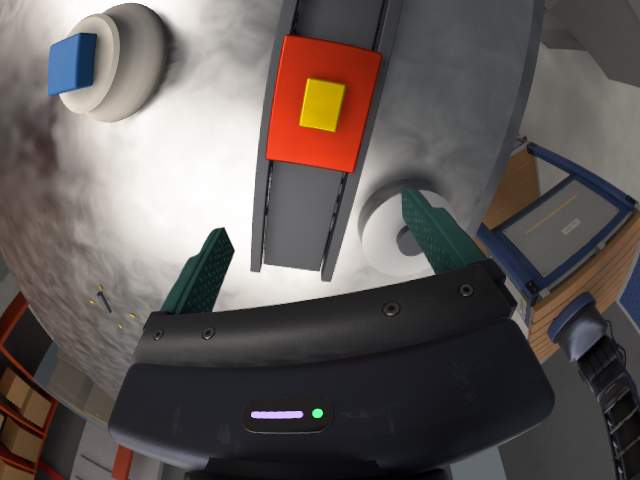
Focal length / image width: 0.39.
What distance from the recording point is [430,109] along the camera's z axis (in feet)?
0.69

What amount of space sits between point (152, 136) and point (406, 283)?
283mm

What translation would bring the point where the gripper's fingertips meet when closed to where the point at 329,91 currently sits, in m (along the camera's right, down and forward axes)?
(0.012, -0.099, 0.012)

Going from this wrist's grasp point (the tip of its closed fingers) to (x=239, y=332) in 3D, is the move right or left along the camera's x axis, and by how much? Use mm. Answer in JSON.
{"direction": "left", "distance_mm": 17}

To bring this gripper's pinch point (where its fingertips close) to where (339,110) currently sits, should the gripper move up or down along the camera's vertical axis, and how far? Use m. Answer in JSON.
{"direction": "up", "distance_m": 0.087}

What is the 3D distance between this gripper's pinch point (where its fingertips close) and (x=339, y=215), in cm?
9.7

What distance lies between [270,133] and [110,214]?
10.42 inches

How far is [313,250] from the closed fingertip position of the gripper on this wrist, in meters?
0.14

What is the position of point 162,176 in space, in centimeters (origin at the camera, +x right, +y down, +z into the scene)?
(-17.9, -7.2, 24.1)

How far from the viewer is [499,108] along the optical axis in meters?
0.20

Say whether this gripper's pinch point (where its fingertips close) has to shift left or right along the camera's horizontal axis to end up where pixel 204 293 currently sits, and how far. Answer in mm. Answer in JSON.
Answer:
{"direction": "left", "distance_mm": 53}

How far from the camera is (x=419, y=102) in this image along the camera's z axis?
208 mm

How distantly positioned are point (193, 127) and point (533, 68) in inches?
15.50

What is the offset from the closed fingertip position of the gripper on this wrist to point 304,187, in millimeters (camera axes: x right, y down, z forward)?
(-11, -41, 93)

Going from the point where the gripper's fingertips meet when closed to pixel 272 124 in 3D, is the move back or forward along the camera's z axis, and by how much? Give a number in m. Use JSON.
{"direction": "forward", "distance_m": 0.035}

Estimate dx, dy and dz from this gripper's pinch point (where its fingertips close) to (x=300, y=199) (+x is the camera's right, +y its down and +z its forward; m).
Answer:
(-0.015, -0.030, 0.100)

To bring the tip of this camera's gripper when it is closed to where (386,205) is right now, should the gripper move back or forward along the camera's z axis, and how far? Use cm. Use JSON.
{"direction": "forward", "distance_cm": 8.4}

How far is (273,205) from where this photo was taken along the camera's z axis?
255mm

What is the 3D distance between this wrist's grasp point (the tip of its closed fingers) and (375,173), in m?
0.13

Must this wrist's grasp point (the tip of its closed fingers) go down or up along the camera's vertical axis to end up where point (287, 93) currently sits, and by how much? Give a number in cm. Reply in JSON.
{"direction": "up", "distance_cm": 10.4}
